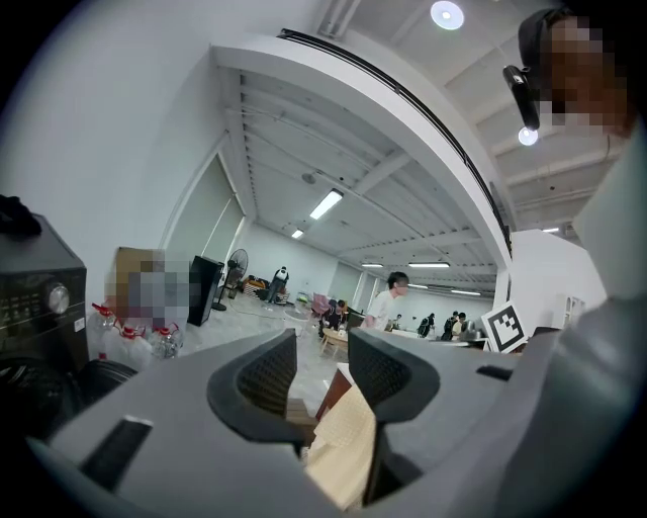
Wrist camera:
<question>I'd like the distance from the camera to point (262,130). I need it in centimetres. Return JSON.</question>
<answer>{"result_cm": 159.4}</answer>
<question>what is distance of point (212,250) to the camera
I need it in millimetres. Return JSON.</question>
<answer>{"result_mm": 3203}</answer>
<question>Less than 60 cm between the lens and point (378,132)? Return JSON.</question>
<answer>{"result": false}</answer>
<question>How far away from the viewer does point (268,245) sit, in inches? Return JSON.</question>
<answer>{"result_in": 183.9}</answer>
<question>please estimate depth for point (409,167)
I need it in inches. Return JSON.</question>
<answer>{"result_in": 59.6}</answer>
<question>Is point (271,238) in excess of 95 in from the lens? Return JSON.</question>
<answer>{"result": true}</answer>
